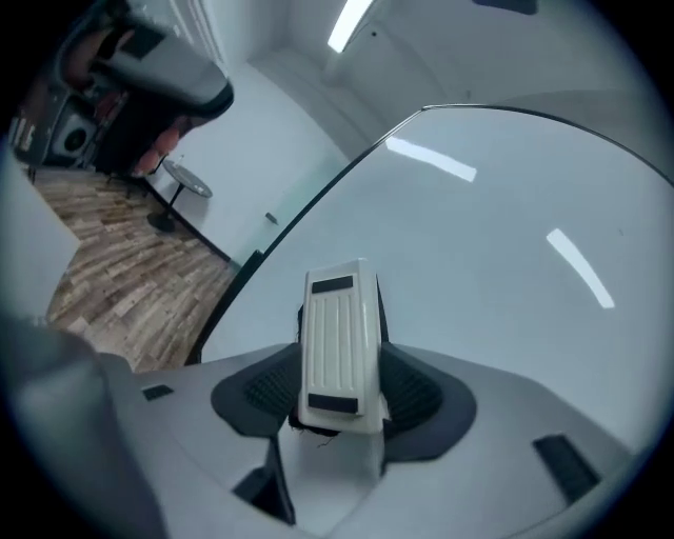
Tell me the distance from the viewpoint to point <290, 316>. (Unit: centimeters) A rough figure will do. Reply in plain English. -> Point <290, 316> sits about 19cm away.
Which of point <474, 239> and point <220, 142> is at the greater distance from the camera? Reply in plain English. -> Point <220, 142> is the farther one.
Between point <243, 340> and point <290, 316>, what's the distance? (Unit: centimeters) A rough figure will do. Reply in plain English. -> It's about 11cm.
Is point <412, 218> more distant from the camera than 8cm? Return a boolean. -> True
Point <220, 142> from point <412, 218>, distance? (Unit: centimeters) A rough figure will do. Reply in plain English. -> About 269cm, straight-line.
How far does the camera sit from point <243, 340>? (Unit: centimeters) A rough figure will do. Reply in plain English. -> Close to 22cm.
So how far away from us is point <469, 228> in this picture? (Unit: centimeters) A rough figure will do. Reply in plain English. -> The depth is 12cm.
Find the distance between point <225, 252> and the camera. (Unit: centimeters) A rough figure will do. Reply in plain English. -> Somewhere near 204cm.
